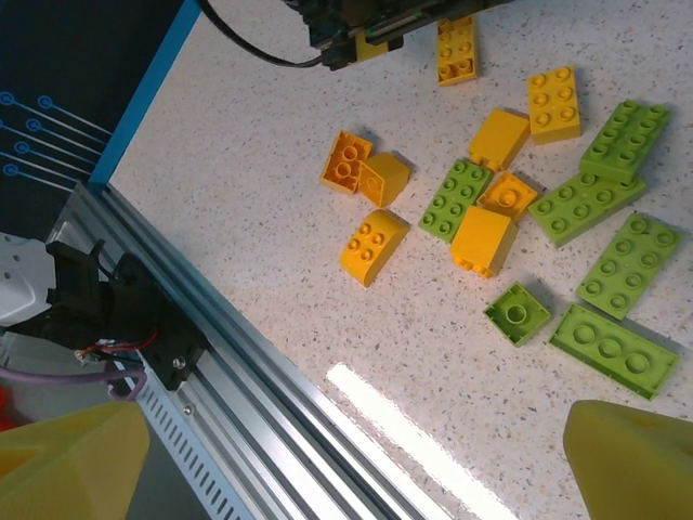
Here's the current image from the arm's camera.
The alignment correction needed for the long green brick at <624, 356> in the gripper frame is 168 mm to the right and 94 mm down.
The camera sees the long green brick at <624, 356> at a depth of 259 mm.
